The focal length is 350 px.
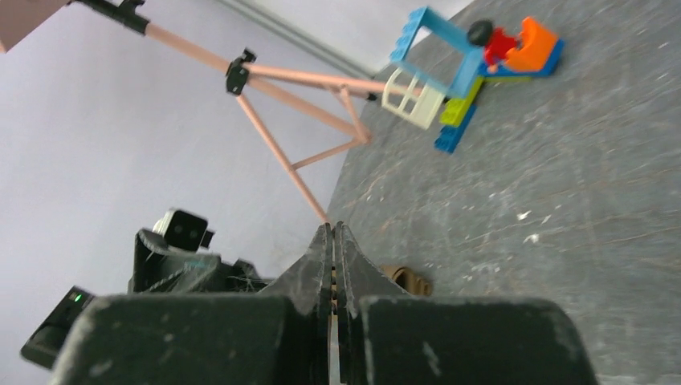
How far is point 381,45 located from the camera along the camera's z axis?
2.533ft

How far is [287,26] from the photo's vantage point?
0.804m

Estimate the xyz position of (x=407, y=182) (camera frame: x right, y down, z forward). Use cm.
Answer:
(9.9, -1.6, 50.1)

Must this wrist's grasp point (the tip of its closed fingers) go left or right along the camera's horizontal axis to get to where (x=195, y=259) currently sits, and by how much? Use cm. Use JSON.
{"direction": "left", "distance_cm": 10.7}

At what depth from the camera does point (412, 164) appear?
0.507 m

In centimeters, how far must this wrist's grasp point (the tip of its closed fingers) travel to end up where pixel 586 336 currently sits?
19.1

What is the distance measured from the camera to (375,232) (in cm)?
52.8

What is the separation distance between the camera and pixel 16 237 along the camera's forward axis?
0.619 metres

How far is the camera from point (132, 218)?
0.688m

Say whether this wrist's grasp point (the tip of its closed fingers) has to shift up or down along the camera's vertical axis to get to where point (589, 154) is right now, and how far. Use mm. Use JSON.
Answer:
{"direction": "up", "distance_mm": 47}

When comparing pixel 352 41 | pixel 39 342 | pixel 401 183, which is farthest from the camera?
pixel 352 41

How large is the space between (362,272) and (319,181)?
73.6 centimetres

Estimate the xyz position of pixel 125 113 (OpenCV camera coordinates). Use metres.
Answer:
(-0.427, -0.161, 0.690)

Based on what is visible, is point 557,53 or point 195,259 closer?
point 195,259

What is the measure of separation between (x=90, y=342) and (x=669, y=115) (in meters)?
0.318

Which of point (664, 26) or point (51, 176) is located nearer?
point (664, 26)

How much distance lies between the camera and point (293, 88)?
82.0 centimetres

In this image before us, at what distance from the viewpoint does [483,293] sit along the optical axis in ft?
1.002

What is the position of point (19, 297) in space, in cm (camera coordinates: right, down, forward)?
(-57.1, 18.5, 61.7)

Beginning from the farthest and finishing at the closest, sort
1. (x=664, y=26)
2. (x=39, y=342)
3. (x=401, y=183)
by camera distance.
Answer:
1. (x=401, y=183)
2. (x=39, y=342)
3. (x=664, y=26)

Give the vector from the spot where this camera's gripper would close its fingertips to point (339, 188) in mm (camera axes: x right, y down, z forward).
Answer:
(3, -29, 598)

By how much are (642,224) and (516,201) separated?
0.101m

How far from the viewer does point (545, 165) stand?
0.299 meters

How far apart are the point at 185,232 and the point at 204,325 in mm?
382

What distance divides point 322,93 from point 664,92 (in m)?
0.686

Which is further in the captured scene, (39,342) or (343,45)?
(343,45)

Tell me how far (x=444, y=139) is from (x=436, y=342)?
0.434 meters
